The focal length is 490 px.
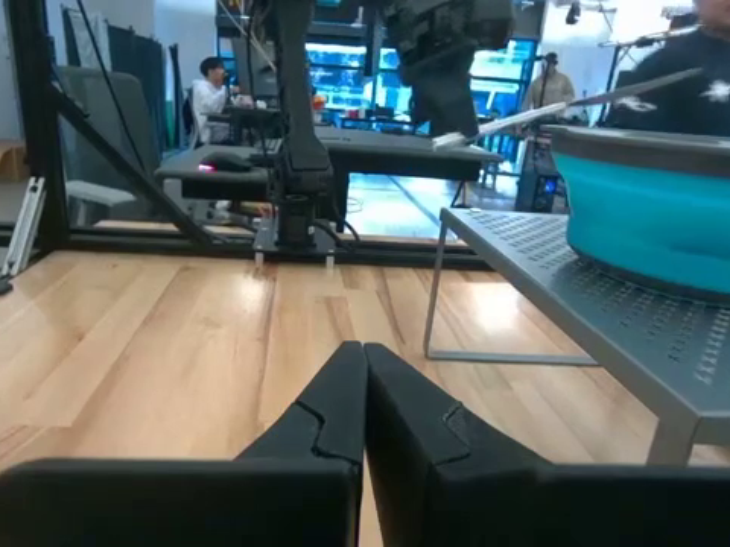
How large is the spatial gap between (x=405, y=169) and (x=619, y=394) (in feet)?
2.444

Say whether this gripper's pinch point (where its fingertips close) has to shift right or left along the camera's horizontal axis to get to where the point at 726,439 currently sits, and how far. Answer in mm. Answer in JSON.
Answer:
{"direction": "right", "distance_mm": 121}

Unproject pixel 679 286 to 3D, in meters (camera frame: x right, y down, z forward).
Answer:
(0.177, 0.007, 0.293)

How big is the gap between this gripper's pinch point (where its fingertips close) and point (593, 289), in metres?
0.225

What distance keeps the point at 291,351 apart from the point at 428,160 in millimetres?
740

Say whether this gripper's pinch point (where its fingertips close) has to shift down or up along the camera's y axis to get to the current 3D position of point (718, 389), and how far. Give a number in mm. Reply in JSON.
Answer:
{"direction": "down", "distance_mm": 24}

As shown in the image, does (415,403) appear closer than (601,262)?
Yes

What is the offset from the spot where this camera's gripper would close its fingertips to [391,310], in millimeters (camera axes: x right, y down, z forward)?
(30, 27, 509)

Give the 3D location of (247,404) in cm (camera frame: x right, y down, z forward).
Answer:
(-9.9, 11.0, 40.4)

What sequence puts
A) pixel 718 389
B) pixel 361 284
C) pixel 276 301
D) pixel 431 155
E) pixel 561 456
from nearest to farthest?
pixel 718 389
pixel 561 456
pixel 276 301
pixel 361 284
pixel 431 155

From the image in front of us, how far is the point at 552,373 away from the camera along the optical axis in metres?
0.508

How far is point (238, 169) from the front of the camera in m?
1.103

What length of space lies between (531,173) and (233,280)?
4785 mm

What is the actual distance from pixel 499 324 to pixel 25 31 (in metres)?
0.700

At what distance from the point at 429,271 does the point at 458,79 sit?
14.27 inches

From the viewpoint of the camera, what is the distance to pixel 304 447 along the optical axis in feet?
0.197

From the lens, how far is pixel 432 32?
431mm

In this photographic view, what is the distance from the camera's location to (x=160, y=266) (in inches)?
26.76

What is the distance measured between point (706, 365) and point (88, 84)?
1.936 metres

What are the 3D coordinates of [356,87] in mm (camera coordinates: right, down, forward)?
(-63, -1266, 3369)

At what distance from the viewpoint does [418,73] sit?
1.467ft

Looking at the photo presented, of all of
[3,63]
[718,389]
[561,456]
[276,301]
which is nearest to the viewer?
[718,389]

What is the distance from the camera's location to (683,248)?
0.283 metres

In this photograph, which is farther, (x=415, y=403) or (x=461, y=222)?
(x=461, y=222)

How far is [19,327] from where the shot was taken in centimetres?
47.9

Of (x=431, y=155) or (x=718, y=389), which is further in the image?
(x=431, y=155)

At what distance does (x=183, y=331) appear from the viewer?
510 millimetres
